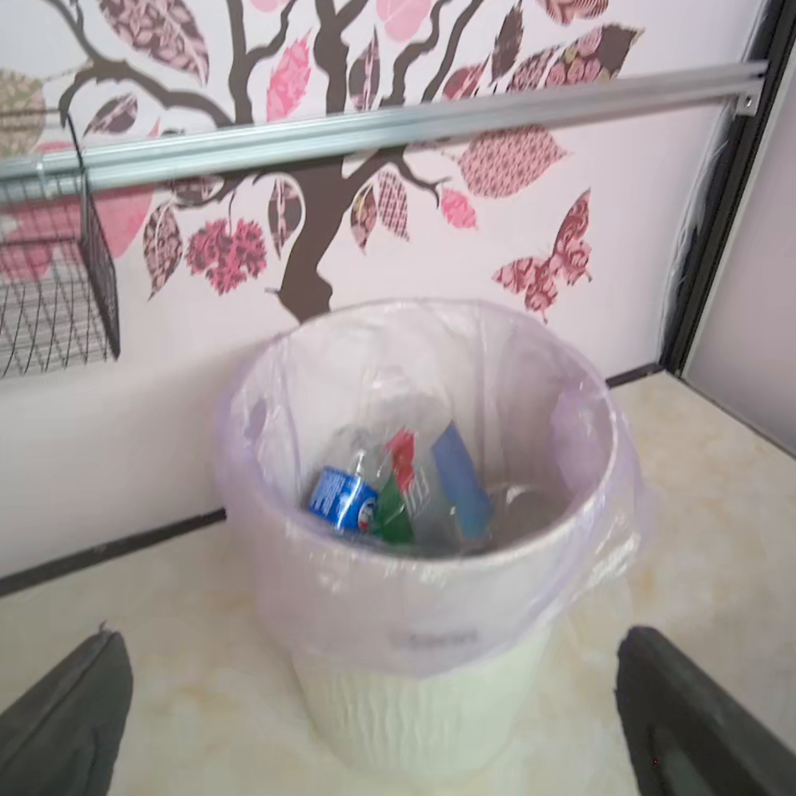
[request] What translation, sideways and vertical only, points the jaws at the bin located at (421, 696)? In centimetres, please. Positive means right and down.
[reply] (3.7, 24.9)
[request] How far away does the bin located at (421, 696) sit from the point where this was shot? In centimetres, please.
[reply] 34.4
